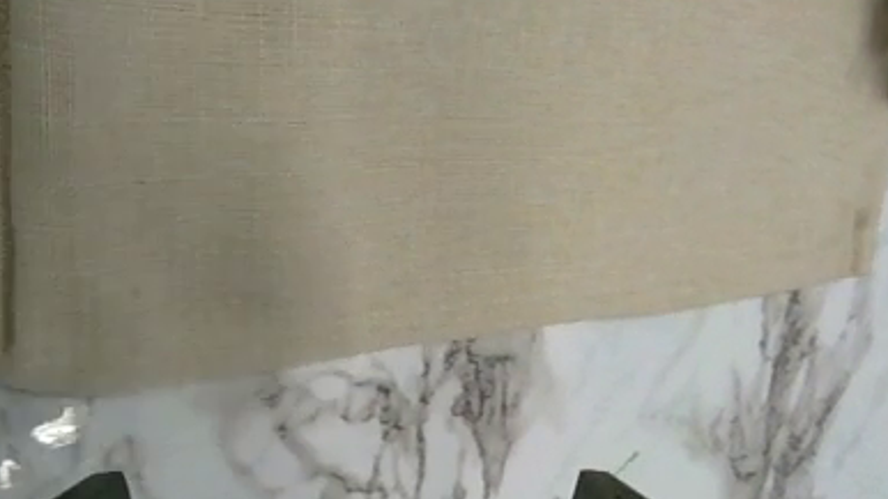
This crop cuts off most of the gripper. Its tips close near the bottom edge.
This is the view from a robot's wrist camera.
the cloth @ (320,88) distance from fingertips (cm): 8.0
